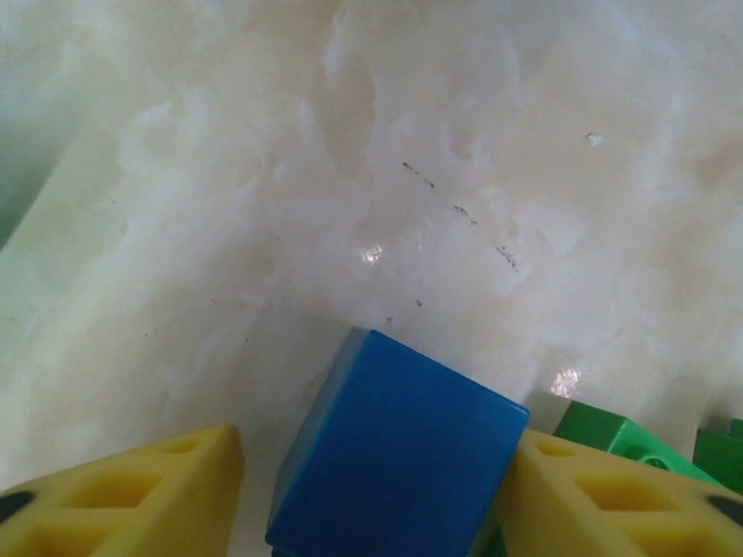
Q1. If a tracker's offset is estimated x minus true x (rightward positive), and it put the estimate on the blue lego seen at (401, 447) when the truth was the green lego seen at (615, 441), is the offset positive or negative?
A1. negative

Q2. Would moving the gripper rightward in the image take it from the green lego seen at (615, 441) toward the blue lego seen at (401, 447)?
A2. no

